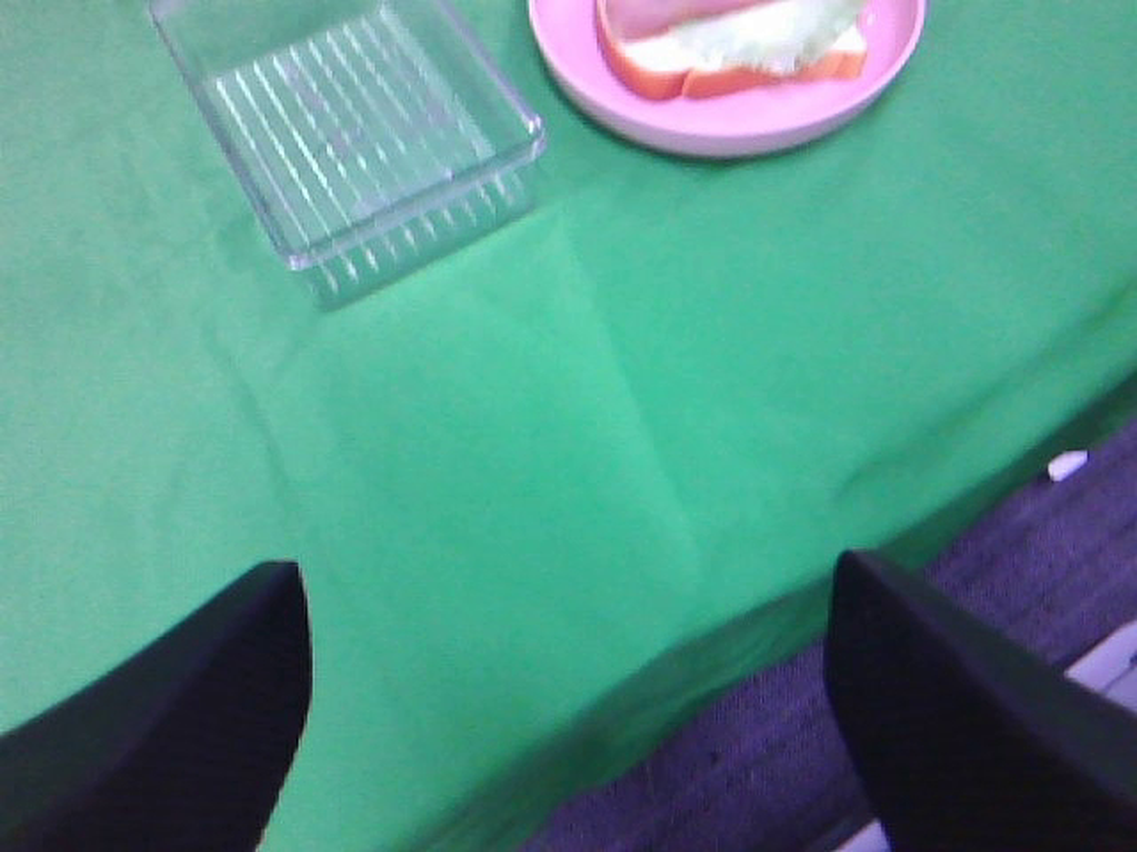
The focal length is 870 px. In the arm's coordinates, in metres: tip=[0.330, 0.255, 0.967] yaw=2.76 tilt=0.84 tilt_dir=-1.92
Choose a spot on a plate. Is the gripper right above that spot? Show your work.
Plate: pixel (713, 125)
Where the gripper would land: (569, 766)
Gap right in the picture ≈ 0.076 m
Gap up in the picture ≈ 0.307 m
Picture right, in the arm's axes = (cos(yaw), sin(yaw)) = (cos(2.76), sin(2.76)) = (-0.928, 0.372)
Picture up, in the arm's axes = (-sin(yaw), cos(yaw)) = (-0.372, -0.928)
Move = gap right × picture right + gap up × picture up = 0.076 × (-0.928, 0.372) + 0.307 × (-0.372, -0.928) = (-0.185, -0.257) m
Target = tip + move = (0.330, 0.255) + (-0.185, -0.257) = (0.145, -0.002) m
Length of the move = √((-0.185)² + (-0.257)²) = 0.317 m
Lined up (within 0.02 m)? 0.317 ≥ 0.02, so no
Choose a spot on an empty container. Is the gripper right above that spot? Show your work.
Empty container: pixel (345, 125)
Where the gripper would land: (569, 766)
Gap right in the picture ≈ -0.121 m
Gap up in the picture ≈ 0.318 m
Picture right, in the arm's axes = (cos(yaw), sin(yaw)) = (cos(2.76), sin(2.76)) = (-0.928, 0.372)
Picture up, in the arm's axes = (-sin(yaw), cos(yaw)) = (-0.372, -0.928)
Move = gap right × picture right + gap up × picture up = -0.121 × (-0.928, 0.372) + 0.318 × (-0.372, -0.928) = (-0.006, -0.340) m
Target = tip + move = (0.330, 0.255) + (-0.006, -0.340) = (0.324, -0.085) m
Length of the move = √((-0.006)² + (-0.340)²) = 0.340 m
Lined up (within 0.02 m)? 0.340 ≥ 0.02, so no
